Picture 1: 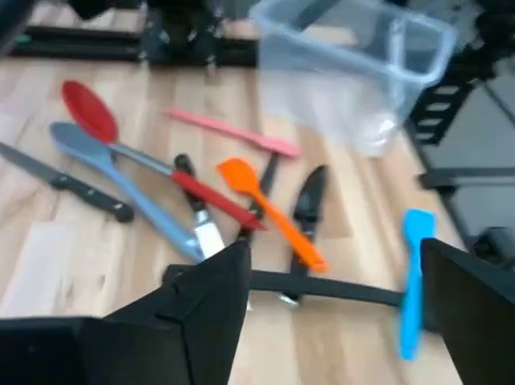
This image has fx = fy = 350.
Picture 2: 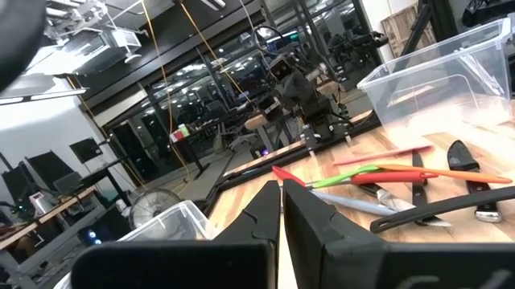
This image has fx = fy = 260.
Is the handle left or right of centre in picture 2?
Right.
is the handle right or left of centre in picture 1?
Left.
